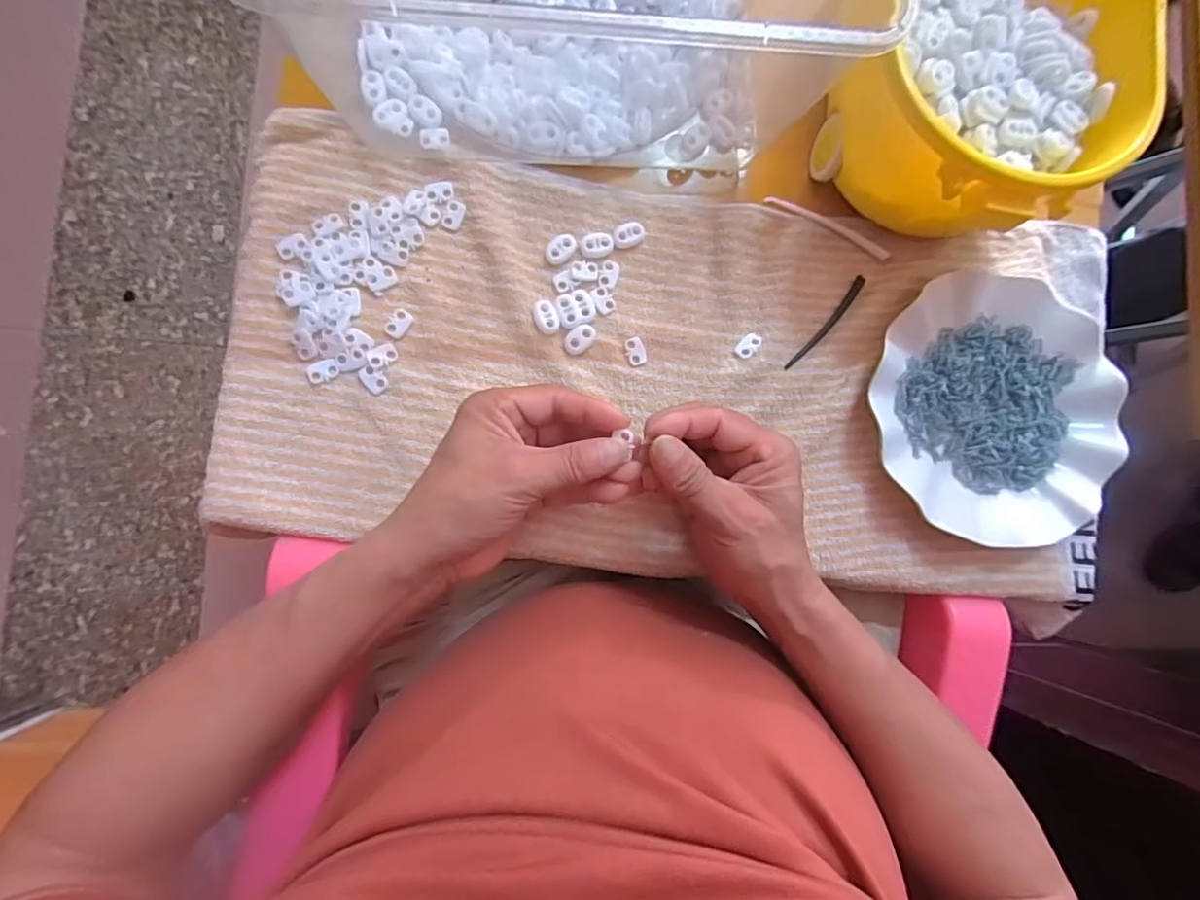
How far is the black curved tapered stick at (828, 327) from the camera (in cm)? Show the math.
Opposite edges: (864, 277), (789, 369)
Actual size: about 8.3 cm
Size in the image = sqrt((864 - 789)^2 + (369 - 277)^2) = 119 px
Focal length: about 540 px
Distance = focal length * actual size / size in the image = 540 * 8.3 / 119 = 37.7 cm
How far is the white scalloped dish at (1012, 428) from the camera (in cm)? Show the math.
Opposite edges: (993, 273), (993, 549)
Actual size: about 19.0 cm
Size in the image = 549 - 273 = 276 px
Distance = focal length * actual size / size in the image = 540 * 19.0 / 276 = 37.2 cm
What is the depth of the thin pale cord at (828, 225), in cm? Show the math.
Opposite edges: (767, 196), (890, 256)
Actual size: about 9.5 cm
Size in the image = sqrt((890 - 767)^2 + (256 - 196)^2) = 137 px
Distance = focal length * actual size / size in the image = 540 * 9.5 / 137 = 37.4 cm
